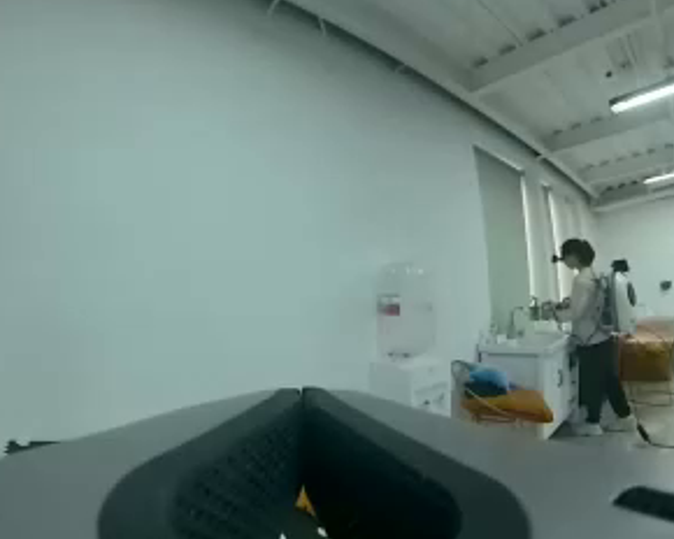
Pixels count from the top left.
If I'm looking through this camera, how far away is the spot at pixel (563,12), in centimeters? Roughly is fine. 183
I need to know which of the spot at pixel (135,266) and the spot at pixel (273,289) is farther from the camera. spot at pixel (273,289)
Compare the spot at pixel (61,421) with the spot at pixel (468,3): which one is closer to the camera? spot at pixel (61,421)
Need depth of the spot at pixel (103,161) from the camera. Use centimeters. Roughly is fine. 105
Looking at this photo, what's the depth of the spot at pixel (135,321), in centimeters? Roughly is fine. 112
